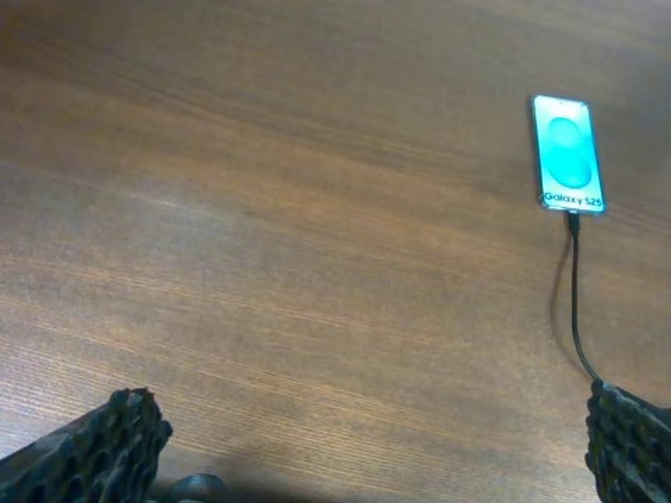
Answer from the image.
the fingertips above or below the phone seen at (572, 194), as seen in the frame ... below
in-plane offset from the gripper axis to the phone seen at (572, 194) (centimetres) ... right 20.2, then down 8.3
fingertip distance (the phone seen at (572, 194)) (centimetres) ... 44.1
